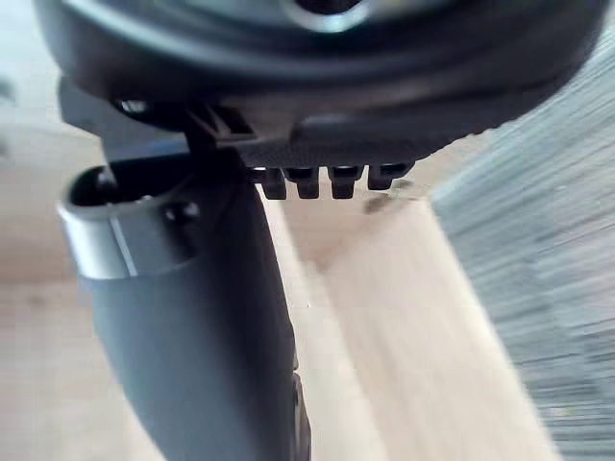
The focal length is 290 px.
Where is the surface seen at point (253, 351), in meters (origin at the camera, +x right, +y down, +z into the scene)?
(-0.013, 0.025, 0.063)

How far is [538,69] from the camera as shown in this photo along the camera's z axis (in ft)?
0.150

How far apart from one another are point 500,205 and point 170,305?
676mm

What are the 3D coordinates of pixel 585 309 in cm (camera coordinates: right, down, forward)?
(47.0, 12.8, 49.4)

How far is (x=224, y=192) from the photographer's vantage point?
0.188ft

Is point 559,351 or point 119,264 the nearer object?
point 119,264

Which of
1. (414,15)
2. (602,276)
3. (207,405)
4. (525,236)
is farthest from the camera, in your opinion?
(525,236)

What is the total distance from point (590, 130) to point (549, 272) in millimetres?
256

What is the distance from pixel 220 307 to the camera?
0.057 metres

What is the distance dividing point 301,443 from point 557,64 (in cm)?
11.1

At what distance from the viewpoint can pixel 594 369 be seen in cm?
48.5

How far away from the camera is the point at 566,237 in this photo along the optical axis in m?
0.513

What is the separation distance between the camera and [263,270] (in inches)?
2.64

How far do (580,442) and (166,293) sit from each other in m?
0.759

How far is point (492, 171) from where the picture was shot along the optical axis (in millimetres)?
597

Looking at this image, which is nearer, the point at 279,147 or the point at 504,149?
the point at 279,147

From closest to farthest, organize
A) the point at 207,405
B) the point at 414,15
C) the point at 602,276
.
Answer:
the point at 414,15 < the point at 207,405 < the point at 602,276

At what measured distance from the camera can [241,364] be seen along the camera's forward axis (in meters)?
0.061

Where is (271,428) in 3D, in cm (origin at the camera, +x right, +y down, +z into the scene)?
(-1.0, 4.7, 7.0)

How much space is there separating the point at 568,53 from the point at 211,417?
0.305 feet

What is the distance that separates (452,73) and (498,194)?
654 millimetres

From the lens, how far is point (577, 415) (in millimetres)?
501

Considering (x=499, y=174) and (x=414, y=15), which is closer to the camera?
(x=414, y=15)
